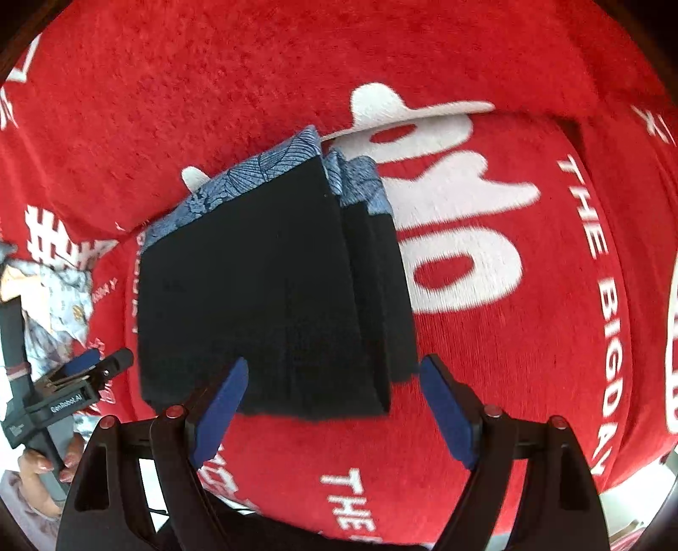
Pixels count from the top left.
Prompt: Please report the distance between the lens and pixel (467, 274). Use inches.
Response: I'd estimate 6.8 in.

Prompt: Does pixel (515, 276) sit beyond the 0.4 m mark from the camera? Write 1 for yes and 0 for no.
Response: 0

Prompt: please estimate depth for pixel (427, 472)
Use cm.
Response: Estimated at 16.6 cm.

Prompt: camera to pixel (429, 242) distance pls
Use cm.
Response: Depth: 18.6 cm.

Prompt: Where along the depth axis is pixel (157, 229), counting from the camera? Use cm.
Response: About 21.6 cm.

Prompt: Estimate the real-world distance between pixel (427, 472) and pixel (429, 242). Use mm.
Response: About 188 mm apart.

